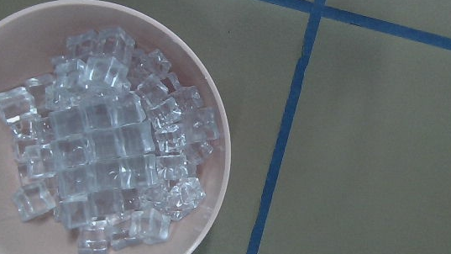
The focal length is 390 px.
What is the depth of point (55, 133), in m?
0.297
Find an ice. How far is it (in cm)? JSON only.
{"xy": [33, 199], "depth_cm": 31.2}
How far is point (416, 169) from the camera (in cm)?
35.4
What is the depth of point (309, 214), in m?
0.357
